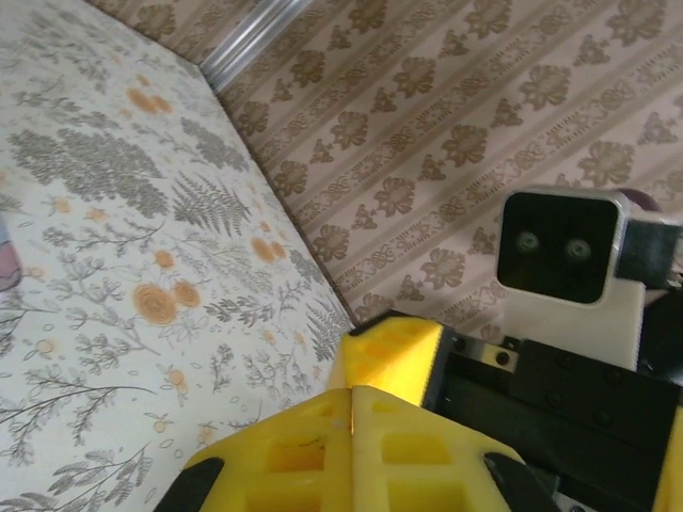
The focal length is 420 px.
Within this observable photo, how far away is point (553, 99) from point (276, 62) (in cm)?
47.2

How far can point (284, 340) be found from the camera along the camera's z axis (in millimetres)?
470

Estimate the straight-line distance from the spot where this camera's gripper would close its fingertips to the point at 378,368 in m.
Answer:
0.04

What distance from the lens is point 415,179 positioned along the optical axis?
669 millimetres

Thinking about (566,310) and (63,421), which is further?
(63,421)

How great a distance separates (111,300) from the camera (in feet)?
1.02

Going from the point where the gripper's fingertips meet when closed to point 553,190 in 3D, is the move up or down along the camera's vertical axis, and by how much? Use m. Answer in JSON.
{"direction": "up", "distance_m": 0.060}

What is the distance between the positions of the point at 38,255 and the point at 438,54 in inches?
23.74

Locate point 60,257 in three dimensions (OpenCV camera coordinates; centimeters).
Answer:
(-20.6, 0.1, 29.7)

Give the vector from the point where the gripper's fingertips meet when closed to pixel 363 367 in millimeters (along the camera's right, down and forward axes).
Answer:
(4, 0, 34)

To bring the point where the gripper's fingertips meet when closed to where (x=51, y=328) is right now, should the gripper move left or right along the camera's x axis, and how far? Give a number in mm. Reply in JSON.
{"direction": "left", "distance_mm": 189}

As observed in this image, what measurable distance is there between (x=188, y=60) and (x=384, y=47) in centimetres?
35.2

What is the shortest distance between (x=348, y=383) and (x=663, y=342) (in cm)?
17.1

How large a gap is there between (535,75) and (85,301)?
63.3 centimetres

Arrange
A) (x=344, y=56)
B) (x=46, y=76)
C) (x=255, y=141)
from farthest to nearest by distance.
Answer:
(x=255, y=141), (x=344, y=56), (x=46, y=76)

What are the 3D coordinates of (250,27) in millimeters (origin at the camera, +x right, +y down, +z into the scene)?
(-169, -409, 735)

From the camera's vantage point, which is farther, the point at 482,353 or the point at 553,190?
the point at 482,353

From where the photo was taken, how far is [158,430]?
11.11 inches

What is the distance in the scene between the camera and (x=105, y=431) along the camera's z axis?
25.3cm

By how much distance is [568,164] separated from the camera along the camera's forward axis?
1.944ft

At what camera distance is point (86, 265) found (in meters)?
0.31

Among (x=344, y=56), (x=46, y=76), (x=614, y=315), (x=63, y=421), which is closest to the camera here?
(x=614, y=315)

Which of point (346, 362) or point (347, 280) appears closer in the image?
point (346, 362)

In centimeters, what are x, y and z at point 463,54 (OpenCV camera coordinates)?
(18.3, -31.2, 63.8)

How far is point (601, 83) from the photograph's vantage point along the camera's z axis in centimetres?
57.6

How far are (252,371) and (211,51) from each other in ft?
2.04

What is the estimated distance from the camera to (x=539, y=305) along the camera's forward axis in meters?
0.18
